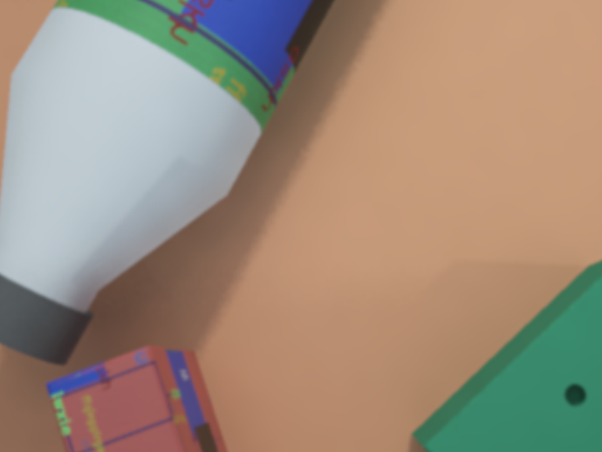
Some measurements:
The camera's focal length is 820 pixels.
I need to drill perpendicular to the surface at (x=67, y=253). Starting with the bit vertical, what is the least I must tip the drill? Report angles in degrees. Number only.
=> 37
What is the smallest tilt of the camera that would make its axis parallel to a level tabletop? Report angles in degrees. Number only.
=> 79
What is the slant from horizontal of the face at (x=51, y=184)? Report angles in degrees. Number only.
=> 24
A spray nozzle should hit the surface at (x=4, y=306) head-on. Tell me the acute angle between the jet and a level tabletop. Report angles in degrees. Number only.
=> 83
